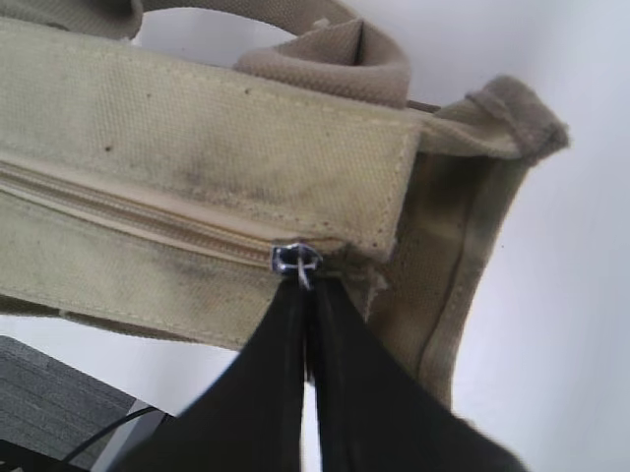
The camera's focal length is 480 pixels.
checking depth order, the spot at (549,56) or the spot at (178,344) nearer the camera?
the spot at (549,56)

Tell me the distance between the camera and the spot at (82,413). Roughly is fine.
136 centimetres

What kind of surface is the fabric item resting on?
It is resting on a plain, smooth, whitish surface.

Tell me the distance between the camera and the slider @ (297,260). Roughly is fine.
12 centimetres

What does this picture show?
It shows a close-up of a khaki fabric bag or pouch with a zipper, with dark gripper fingers at its metal zipper pull.

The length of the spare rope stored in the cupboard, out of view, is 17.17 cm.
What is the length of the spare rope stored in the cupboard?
The spare rope is 17.17 cm long.

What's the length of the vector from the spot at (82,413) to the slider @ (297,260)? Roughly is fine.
150 centimetres

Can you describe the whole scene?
A tan fabric item with a zipper and a folded strap lies on a pale surface. Dark, blurry gripper fingers reach up from the bottom of the view to the shiny metal zipper pull. A dark area and a thin black cable-like shape are visible in the lower left corner.

